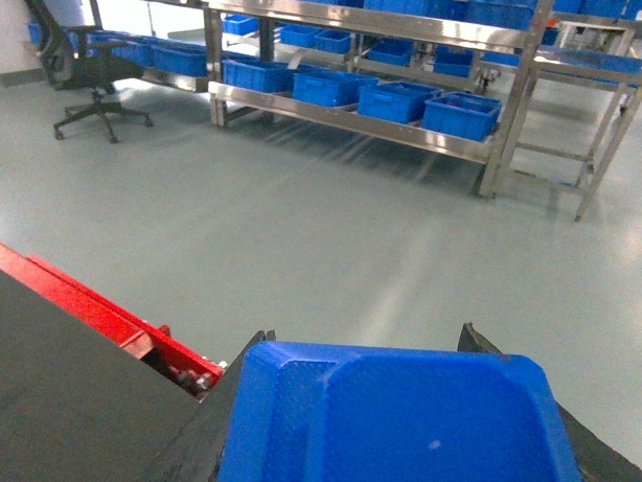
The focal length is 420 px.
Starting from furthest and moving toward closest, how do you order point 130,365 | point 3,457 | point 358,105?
point 358,105 > point 130,365 > point 3,457

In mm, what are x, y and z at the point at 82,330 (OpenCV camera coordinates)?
(-244, 93, 434)

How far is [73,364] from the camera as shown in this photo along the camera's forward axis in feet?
1.313

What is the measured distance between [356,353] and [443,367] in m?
0.013

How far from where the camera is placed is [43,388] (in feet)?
1.236

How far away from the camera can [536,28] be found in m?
1.990

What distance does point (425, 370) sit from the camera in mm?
63

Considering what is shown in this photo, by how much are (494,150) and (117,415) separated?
7.806ft

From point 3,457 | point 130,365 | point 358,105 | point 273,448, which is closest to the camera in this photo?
point 273,448

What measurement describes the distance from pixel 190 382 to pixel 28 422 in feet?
0.435

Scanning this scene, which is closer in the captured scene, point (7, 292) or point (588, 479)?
point (588, 479)

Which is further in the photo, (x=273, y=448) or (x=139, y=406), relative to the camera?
(x=139, y=406)

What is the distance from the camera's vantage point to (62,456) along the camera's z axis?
0.328 m

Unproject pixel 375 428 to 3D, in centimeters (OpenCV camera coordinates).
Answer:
(0.8, 2.7, 5.9)

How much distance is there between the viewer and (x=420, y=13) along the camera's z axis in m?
2.138

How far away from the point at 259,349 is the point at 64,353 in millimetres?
425

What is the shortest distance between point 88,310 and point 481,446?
1.617 feet

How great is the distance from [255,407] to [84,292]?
50.4 centimetres

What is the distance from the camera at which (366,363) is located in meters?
0.062

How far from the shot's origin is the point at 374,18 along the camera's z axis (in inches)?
86.12

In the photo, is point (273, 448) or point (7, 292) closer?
point (273, 448)

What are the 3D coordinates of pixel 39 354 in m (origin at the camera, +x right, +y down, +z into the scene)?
(-0.270, 0.110, 0.406)

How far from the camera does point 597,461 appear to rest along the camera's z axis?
6.2cm
